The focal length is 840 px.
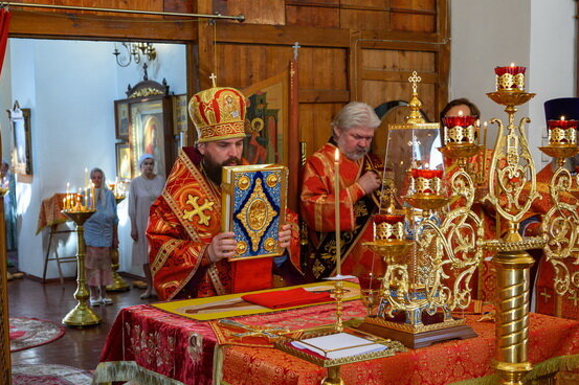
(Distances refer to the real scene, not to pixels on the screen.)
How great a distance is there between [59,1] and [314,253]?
227 cm

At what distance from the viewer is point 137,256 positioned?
10.7 m

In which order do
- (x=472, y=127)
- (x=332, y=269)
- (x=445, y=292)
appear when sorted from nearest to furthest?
1. (x=472, y=127)
2. (x=445, y=292)
3. (x=332, y=269)

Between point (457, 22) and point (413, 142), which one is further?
point (457, 22)

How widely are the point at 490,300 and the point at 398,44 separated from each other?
9.58 ft

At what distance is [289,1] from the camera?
6294 mm

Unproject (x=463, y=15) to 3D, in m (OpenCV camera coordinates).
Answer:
(1.41, -1.45, 6.97)

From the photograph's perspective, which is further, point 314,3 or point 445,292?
point 314,3

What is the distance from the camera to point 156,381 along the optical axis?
9.64ft

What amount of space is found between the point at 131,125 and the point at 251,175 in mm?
8082

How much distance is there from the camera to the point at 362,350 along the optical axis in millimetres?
2251

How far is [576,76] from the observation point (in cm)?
655

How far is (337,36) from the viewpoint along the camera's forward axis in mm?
6503

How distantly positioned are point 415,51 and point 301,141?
65.2 inches

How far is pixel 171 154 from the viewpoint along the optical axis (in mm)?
10356

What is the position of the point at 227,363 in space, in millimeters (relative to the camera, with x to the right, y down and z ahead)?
(-195, 540, 2616)

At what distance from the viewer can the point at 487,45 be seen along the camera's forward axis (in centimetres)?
676

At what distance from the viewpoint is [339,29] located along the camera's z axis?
652 centimetres

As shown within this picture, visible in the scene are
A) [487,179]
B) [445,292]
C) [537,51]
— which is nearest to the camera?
[487,179]

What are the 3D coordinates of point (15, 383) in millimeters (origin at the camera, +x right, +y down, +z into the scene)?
(-2078, 1448, 6181)

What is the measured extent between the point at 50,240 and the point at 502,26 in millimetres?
6790

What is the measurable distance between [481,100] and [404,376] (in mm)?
4592

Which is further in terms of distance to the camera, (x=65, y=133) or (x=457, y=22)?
(x=65, y=133)
